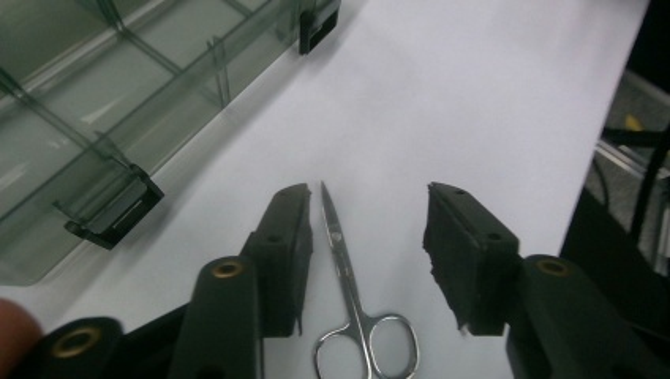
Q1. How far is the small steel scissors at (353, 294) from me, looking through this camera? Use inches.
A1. 5.5 in

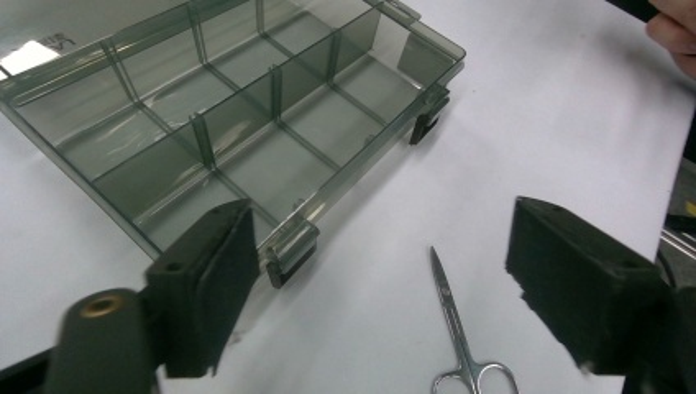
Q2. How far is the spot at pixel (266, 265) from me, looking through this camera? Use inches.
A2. 5.6 in

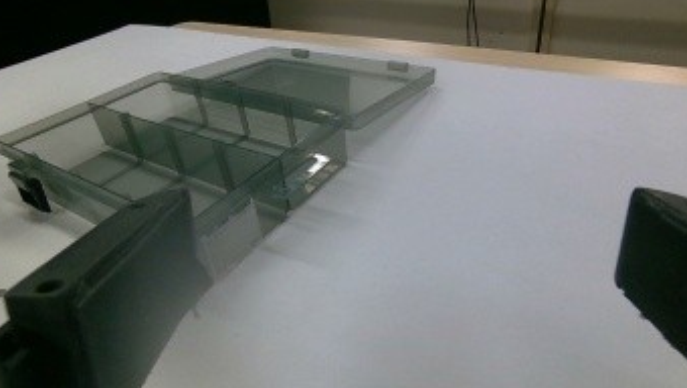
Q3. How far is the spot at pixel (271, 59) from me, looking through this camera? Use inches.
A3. 19.2 in

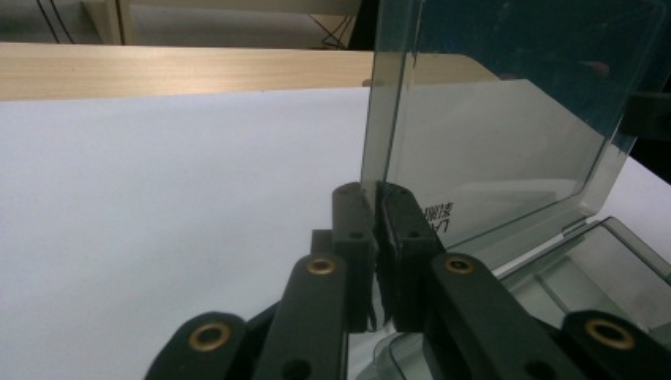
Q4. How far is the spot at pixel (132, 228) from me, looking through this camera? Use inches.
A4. 6.2 in

